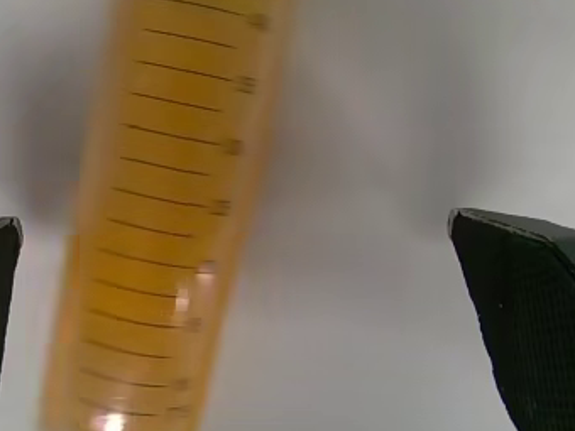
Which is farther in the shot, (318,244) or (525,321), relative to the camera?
(318,244)

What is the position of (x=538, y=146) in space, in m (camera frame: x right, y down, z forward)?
(0.044, -0.012, 0.126)

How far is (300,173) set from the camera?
0.394ft

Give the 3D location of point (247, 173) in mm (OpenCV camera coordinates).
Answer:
(-6, -7, 105)

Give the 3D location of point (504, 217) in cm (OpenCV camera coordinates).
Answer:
(3.1, 0.0, 10.3)

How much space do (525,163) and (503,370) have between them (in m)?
0.045

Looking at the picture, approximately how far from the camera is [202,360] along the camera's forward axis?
0.365 ft

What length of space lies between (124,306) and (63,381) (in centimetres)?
1.9

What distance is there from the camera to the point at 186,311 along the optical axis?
106mm

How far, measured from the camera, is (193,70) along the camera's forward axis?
0.096 metres

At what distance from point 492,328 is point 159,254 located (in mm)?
49

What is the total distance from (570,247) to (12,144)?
0.093 meters

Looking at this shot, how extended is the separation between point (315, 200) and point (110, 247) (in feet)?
0.125

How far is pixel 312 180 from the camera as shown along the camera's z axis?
0.395ft

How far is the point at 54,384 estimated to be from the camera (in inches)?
4.33

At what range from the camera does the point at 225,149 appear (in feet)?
0.331

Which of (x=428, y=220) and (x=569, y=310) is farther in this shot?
(x=428, y=220)

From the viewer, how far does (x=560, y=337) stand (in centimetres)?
8.1

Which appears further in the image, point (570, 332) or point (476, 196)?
point (476, 196)

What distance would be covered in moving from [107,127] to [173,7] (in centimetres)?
2.1

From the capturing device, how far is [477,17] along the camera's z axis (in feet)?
0.393
